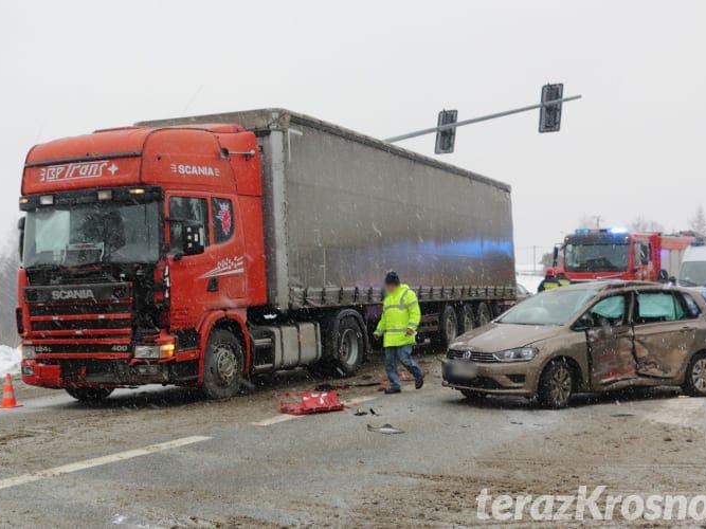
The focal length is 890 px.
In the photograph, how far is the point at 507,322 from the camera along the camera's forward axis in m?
11.7

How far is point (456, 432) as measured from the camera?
909 centimetres

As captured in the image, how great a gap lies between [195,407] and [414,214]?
26.6 feet

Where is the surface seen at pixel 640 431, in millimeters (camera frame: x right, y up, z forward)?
(2913, -1687, 9019)

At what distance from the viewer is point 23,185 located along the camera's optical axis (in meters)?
11.9

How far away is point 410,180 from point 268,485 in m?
11.9

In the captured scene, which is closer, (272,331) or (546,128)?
(272,331)

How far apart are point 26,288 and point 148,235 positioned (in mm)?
1856

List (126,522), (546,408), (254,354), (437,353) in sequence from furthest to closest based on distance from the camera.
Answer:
(437,353)
(254,354)
(546,408)
(126,522)

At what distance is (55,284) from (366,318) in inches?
254

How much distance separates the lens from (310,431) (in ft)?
30.5

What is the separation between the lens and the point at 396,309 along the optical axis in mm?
12470

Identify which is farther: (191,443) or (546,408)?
(546,408)

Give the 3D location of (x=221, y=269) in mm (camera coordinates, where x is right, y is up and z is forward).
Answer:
(-1738, -63, 11874)

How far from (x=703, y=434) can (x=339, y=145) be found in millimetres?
8127

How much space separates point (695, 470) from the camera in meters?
7.11

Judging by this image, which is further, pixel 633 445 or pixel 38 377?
pixel 38 377

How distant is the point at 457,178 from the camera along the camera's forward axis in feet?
69.1

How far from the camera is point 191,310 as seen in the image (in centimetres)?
1126

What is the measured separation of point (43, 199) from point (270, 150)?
3257 millimetres

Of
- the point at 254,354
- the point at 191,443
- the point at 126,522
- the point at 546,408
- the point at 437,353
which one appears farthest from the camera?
the point at 437,353

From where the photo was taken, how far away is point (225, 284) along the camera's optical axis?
39.2ft

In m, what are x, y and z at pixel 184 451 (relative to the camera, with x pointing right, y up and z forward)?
(-1.54, -1.71, 8.23)
